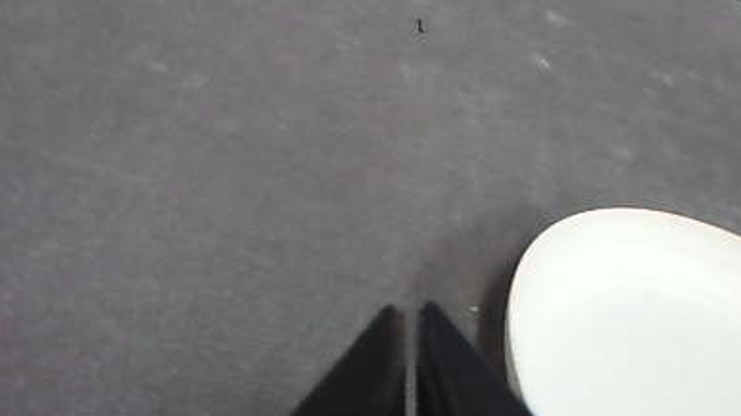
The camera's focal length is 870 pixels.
**Does the white plate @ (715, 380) lie closer than 100mm to the tips of the claw? Yes or no?**
no

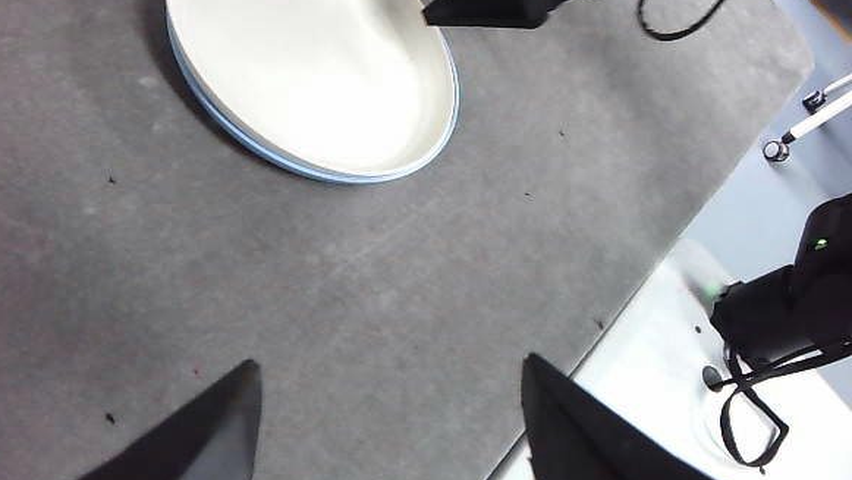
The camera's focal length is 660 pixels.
**Does the white plate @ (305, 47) lie closer than 610mm to the tips of the claw? Yes or no?**
yes

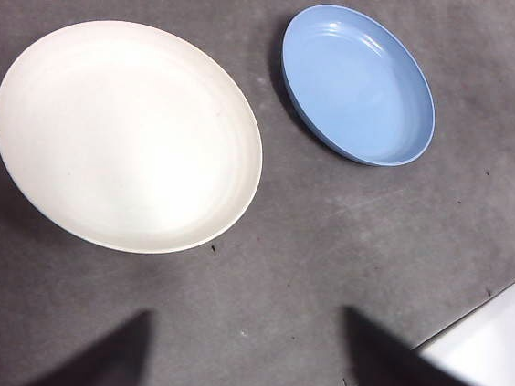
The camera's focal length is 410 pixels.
**Does the white plate @ (129, 136) lie closer than 650mm to the tips of the claw? Yes or no?**
yes

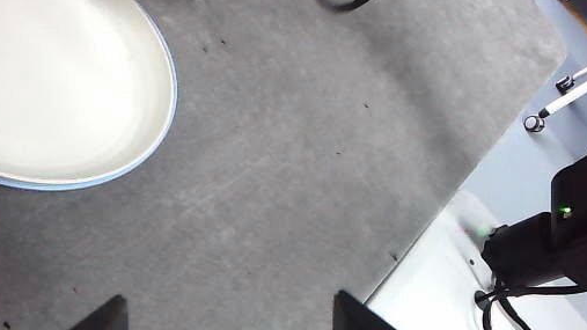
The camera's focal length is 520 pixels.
**Does the white plate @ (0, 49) lie closer than 700mm to the tips of the claw? Yes or no?**
yes

